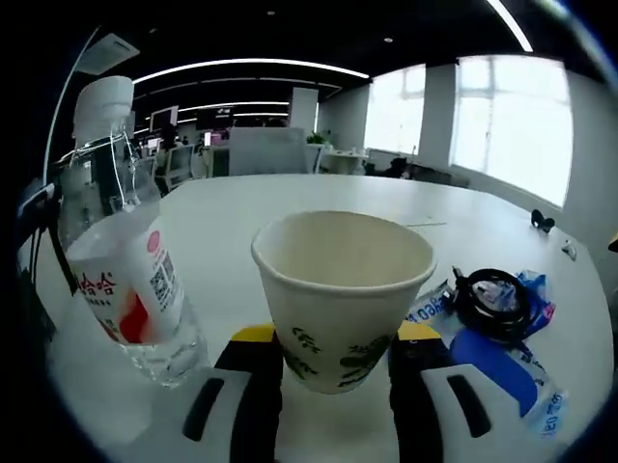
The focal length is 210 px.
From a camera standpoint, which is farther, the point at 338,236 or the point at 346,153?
the point at 346,153

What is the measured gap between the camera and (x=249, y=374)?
61 millimetres

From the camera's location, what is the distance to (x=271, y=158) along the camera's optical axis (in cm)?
101.0

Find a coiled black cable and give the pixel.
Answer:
[494,302]

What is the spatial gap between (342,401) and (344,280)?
82 mm

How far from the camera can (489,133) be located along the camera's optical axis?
168.5 centimetres

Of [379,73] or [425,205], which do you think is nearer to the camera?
[425,205]

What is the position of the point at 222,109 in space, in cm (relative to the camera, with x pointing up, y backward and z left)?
(194.3, -233.1, 161.2)

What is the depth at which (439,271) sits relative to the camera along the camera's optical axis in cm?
25.0

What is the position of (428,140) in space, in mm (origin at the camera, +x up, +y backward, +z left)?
(1461, -2555, -1484)

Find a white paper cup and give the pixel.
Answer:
(341,289)

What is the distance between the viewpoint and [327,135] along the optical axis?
546.3 cm

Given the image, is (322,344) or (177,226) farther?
(177,226)

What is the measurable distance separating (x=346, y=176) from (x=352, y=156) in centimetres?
237.8

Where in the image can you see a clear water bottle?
[121,260]

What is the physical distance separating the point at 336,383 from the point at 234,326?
0.105 m

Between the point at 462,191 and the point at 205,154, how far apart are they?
11.055ft

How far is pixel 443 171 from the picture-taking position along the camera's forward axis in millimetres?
2197

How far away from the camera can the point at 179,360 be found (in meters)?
0.072

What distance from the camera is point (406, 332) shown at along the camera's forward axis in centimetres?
8.7
